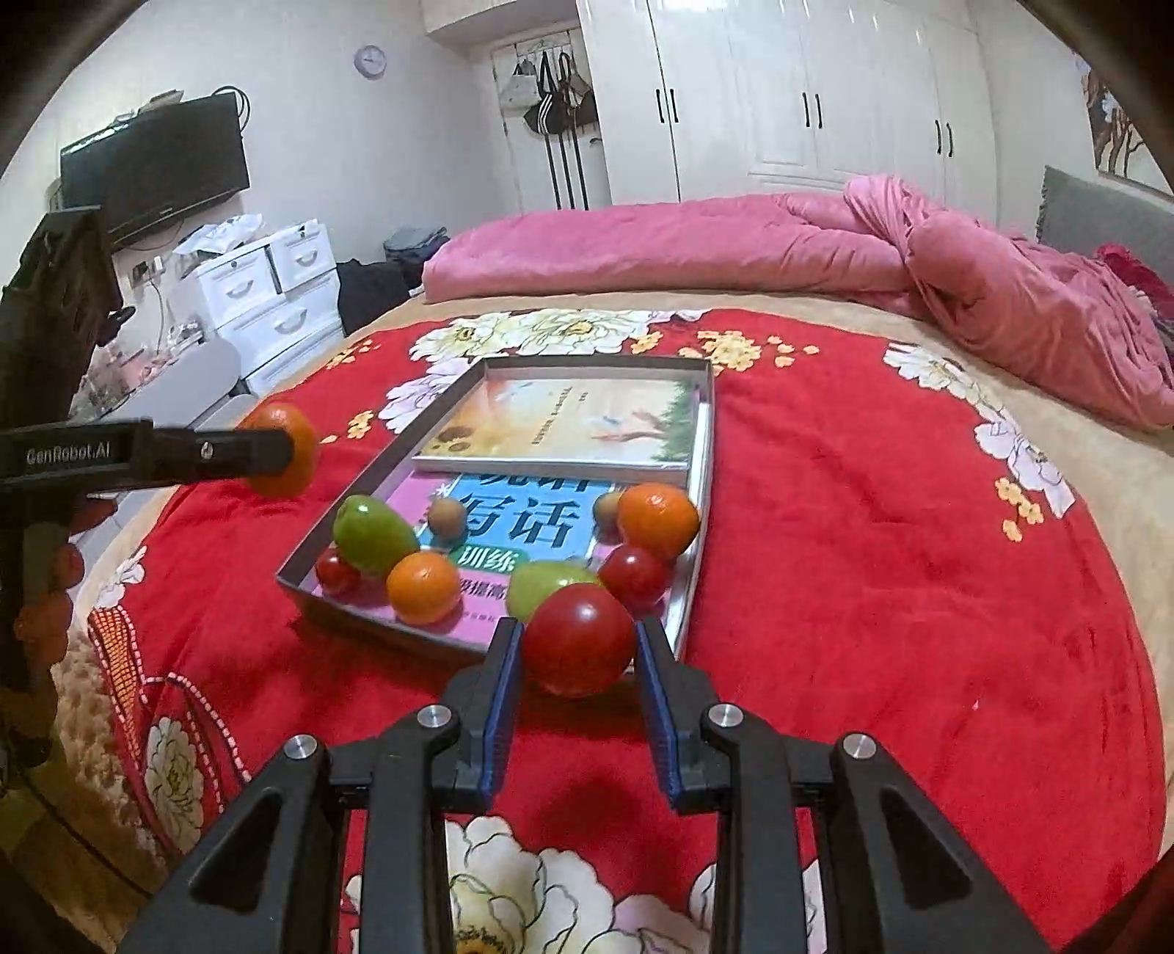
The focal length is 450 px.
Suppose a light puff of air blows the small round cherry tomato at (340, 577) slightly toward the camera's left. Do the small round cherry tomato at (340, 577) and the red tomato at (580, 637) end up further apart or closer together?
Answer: Further apart
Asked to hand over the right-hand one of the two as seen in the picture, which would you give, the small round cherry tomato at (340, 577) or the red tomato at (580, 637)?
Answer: The red tomato
